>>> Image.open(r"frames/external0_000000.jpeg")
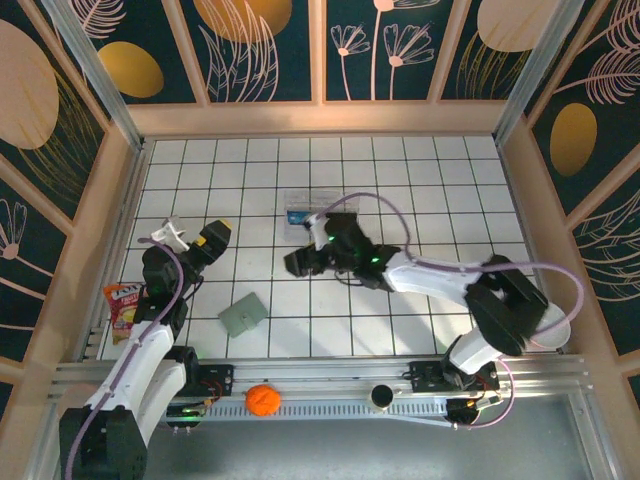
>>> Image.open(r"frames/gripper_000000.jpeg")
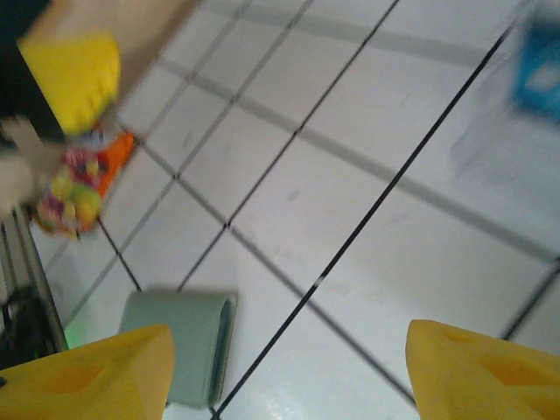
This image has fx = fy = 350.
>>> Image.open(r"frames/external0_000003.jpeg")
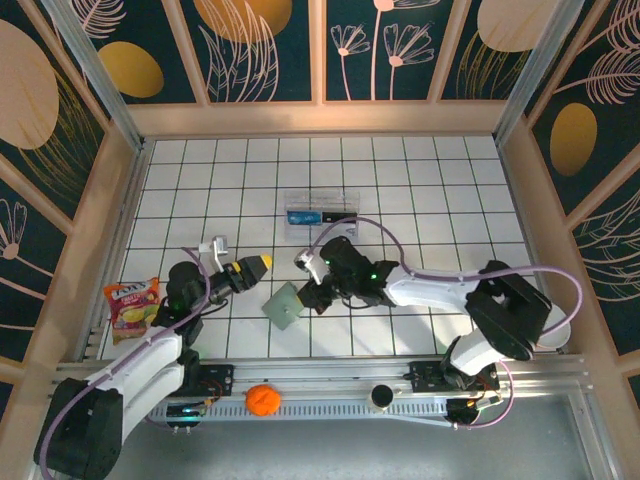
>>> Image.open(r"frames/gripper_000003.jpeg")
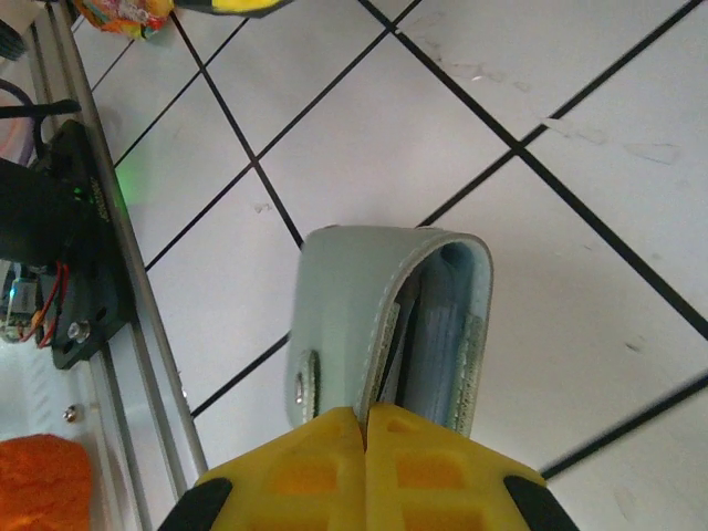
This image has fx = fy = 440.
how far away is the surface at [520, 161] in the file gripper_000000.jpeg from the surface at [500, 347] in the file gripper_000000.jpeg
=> 16.4 centimeters
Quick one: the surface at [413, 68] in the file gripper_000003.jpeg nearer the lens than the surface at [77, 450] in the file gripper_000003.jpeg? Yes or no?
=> yes
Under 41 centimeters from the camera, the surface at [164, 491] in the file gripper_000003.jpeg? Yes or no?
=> yes
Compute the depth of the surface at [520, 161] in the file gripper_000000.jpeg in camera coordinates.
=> 19.5 centimeters
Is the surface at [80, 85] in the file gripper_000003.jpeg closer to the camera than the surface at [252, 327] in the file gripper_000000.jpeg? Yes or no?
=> no
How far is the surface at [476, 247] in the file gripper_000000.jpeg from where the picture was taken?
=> 19.1 centimeters
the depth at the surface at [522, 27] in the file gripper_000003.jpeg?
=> 18.3 centimeters
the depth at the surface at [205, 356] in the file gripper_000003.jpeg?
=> 22.5 centimeters
